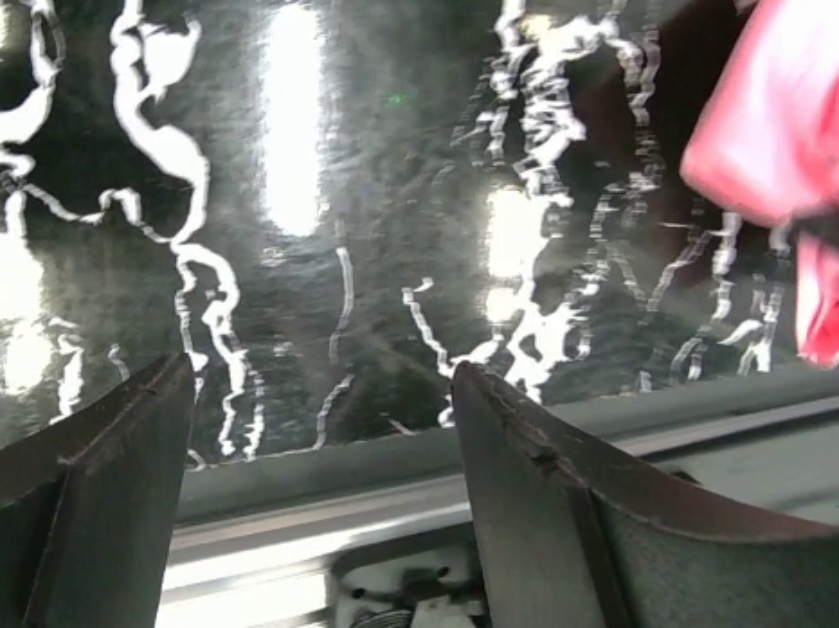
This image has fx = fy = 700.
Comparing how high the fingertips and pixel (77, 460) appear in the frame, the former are higher.
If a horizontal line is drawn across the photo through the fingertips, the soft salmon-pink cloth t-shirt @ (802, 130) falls above it.
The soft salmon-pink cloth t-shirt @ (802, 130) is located 0.22 metres from the end effector's fingertips.
